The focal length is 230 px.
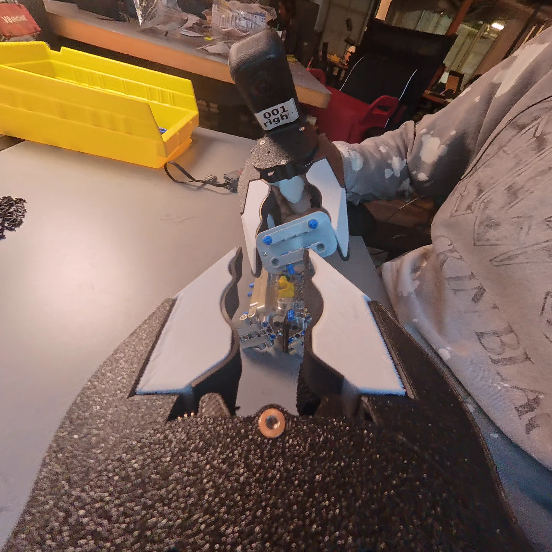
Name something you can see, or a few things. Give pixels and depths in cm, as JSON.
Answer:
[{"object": "small plug", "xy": [211, 178], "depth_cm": 41.7}, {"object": "counter", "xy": [89, 239], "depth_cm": 27.2}]

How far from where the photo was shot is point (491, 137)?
25.8 centimetres

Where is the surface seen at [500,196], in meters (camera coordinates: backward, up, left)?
(-0.216, 0.074, -0.209)

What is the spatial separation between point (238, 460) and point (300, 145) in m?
0.26

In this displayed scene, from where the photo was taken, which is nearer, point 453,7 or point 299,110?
point 299,110

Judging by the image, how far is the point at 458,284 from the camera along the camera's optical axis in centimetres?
23.0

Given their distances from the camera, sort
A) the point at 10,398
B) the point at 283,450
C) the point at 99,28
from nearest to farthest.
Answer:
the point at 283,450 → the point at 10,398 → the point at 99,28

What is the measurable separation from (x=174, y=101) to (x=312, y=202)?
44.1 cm

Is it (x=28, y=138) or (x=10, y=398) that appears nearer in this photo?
(x=10, y=398)

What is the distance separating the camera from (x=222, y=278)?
0.351 ft

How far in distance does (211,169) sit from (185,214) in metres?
0.17

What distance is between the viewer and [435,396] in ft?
0.20

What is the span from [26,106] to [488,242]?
62.2 cm

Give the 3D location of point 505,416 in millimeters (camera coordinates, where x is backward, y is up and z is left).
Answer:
(-175, -106, -173)

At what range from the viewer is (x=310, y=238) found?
16.5cm

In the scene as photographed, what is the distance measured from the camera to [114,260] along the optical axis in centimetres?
25.9

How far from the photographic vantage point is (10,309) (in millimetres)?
200

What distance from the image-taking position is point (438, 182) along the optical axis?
1.201 feet
